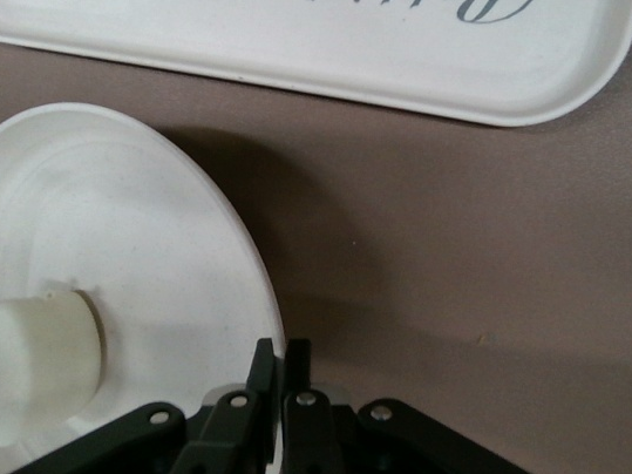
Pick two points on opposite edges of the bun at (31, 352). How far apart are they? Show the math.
Physical size ≈ 6.0 cm
Endpoints: (21, 298), (46, 431)
Size in pixels = √((46 - 21)² + (431 - 298)²) = 135 px
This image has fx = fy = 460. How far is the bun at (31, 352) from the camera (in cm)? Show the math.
Depth = focal length · physical size / size in pixels = 460 · 6.0 / 135 = 20.4 cm
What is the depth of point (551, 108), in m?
0.158
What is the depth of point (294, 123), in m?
0.194
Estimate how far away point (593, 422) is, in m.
0.174
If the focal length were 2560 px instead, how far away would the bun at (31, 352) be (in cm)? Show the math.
Depth = focal length · physical size / size in pixels = 2560 · 6.0 / 135 = 113.8 cm
